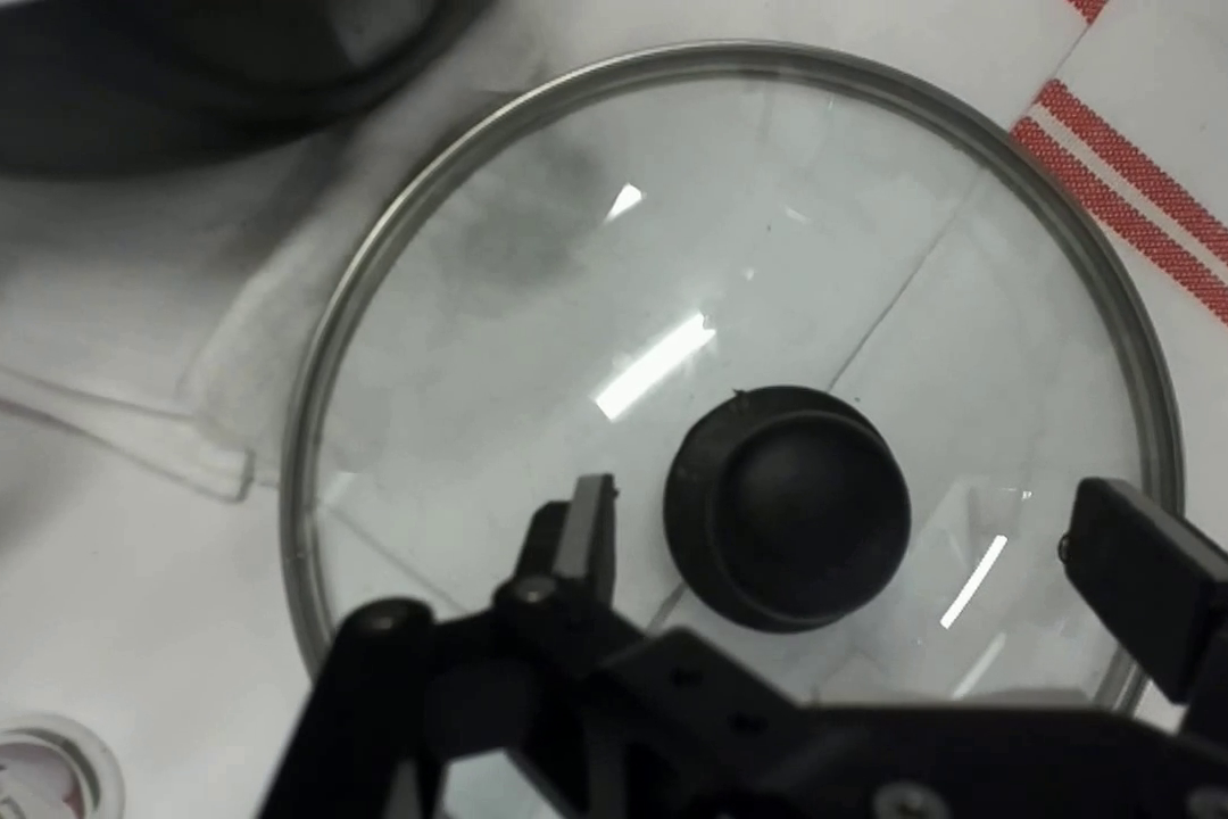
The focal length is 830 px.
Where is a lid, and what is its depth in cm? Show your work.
Location: (733, 274)
Edges: (316, 336), (1172, 400)
Apparent size = √((1172 − 316)² + (400 − 336)²) = 858 px
True size ≈ 24.5 cm
Distance from the camera = focal length × true size ÷ apparent size = 830 × 24.5 ÷ 858 = 23.7 cm
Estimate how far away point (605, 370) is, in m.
0.238
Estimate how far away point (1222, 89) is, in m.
0.262
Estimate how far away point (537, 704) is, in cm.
11.5
